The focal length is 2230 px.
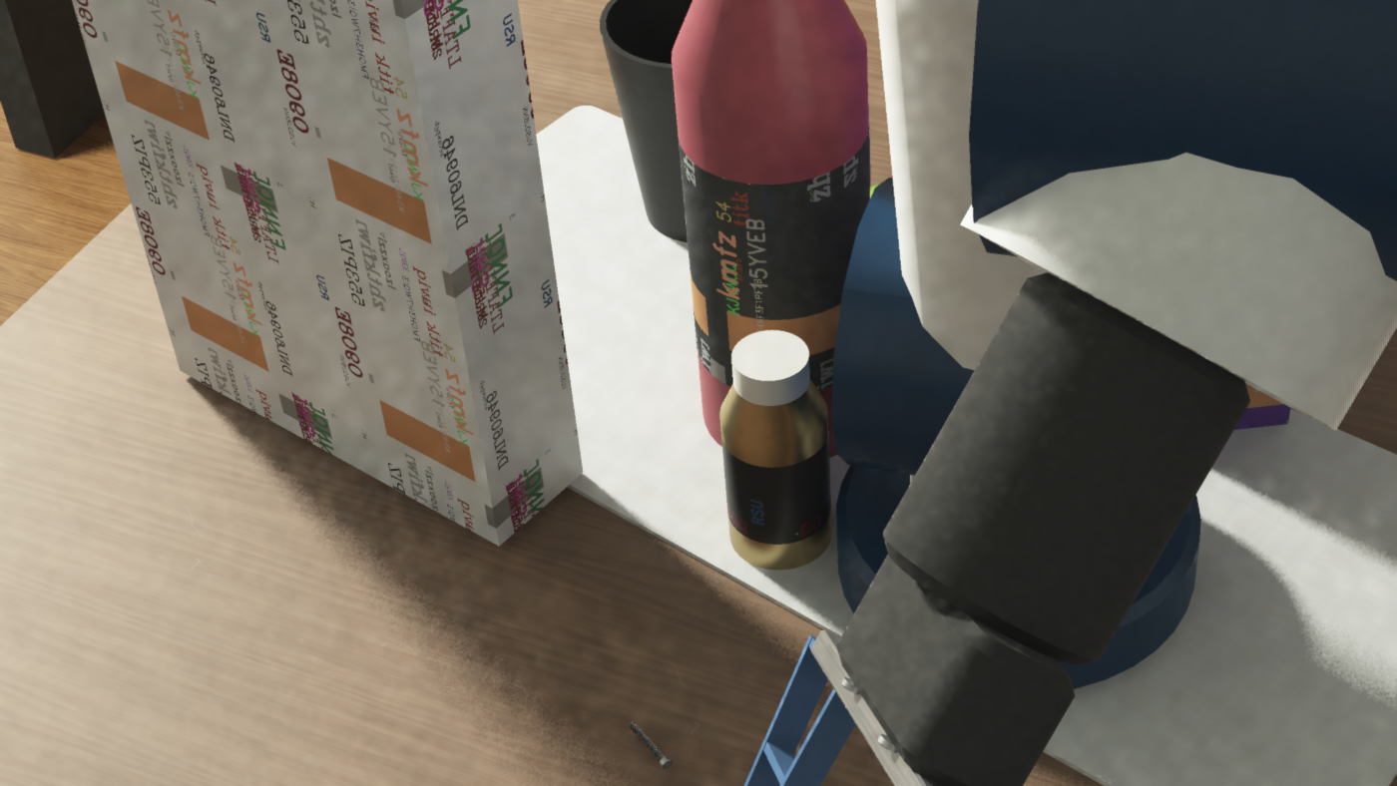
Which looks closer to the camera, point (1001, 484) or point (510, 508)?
point (1001, 484)

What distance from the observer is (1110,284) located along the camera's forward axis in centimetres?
40.7

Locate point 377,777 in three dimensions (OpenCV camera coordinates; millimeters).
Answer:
(-122, 147, 851)

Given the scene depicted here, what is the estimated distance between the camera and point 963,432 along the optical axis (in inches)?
17.29

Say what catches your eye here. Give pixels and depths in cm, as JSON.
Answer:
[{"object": "bolt", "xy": [651, 746], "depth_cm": 84.9}]

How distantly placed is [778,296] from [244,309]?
0.235 metres

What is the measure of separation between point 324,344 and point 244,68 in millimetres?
134

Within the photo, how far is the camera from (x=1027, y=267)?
72.8 centimetres

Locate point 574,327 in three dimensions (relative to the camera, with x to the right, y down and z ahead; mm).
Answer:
(-58, -30, 1041)

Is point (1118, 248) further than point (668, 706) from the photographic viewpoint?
No

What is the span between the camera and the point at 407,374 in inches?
35.53

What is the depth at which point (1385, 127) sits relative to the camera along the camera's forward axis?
0.391 meters

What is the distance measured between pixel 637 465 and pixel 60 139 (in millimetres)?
2061

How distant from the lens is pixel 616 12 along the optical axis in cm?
104.9

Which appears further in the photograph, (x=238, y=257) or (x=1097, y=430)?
(x=238, y=257)

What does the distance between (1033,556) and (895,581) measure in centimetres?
4.8

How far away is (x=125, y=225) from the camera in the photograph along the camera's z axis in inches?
44.43

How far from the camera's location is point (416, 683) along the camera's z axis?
88.5 cm
